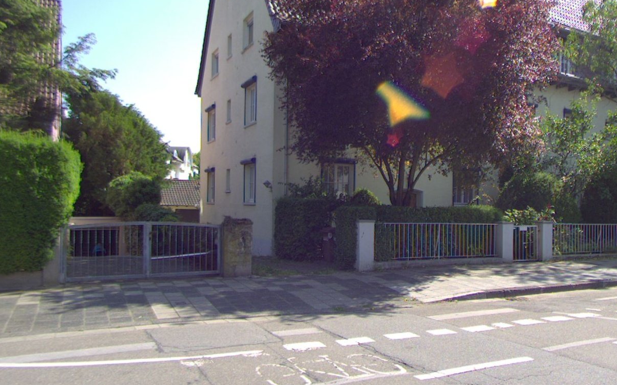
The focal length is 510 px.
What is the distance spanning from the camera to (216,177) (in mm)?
23796

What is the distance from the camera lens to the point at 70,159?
380 inches

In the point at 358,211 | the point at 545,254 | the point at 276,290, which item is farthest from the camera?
the point at 545,254

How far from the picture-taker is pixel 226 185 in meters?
22.2

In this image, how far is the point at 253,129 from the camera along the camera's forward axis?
62.2ft

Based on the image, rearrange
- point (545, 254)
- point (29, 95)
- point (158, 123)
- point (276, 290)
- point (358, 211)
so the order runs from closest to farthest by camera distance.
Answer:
point (276, 290) < point (358, 211) < point (545, 254) < point (29, 95) < point (158, 123)

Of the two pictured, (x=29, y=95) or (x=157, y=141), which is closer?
(x=29, y=95)

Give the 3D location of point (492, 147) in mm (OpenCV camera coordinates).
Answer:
(4508, -1043, 12114)

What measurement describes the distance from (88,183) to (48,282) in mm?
25236

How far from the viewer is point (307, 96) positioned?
510 inches

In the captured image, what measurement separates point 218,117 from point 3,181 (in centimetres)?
1535

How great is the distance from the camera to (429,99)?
35.9 feet

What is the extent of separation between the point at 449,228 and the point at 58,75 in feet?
38.8

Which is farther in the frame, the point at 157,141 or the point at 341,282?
the point at 157,141

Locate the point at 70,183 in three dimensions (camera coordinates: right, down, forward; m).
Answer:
(-4.43, -0.15, 9.76)

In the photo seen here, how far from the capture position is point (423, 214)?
13.2 meters

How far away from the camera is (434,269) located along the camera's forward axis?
36.3ft

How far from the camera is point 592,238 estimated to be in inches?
622

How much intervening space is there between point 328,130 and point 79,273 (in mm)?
6264

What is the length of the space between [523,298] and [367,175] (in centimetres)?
1086

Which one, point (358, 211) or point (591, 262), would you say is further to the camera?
point (591, 262)

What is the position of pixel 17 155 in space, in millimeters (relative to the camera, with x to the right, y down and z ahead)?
(-4847, -596, 8810)

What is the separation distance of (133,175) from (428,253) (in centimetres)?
1551
